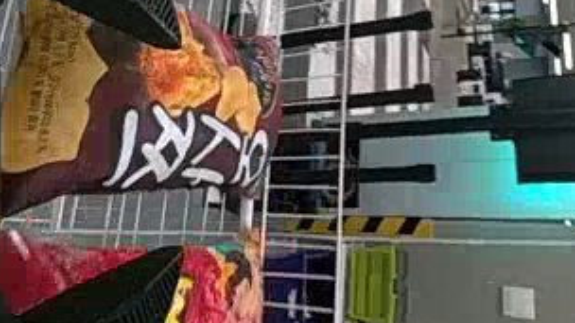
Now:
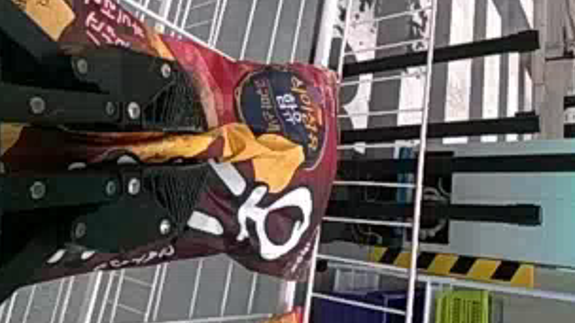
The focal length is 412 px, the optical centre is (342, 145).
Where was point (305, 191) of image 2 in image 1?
[264, 133]
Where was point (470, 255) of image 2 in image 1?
[378, 215]
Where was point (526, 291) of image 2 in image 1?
[426, 240]
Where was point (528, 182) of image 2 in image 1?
[426, 146]
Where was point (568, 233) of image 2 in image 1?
[459, 188]
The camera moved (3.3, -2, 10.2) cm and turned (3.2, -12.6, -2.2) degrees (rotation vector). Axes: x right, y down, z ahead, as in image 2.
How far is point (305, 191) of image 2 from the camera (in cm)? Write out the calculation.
Same point in image 1: (264, 133)
Lens distortion: small
Corrected for the turn = (264, 133) rotated by (-3.2, 12.6, 2.2) degrees = (356, 155)
Parallax in x = 356 - 305 = 51 px
Pixels from centre = 356 - 342 = 14 px
Depth = (focal length * move right - pixels from centre * move ahead) / parallax = (412 * 3.3 - 14 * 10.2) / 51 = (1359.6 - 142.8) / 51 = 1216.8 / 51 = 23.9 cm
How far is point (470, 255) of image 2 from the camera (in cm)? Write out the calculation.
Same point in image 1: (378, 215)
Lens distortion: small
Corrected for the turn = (378, 215) rotated by (-3.2, 12.6, 2.2) degrees = (470, 246)
Parallax in y = 246 - 255 = -9 px, too small to triangulate
Depth ≈ 191.8 cm
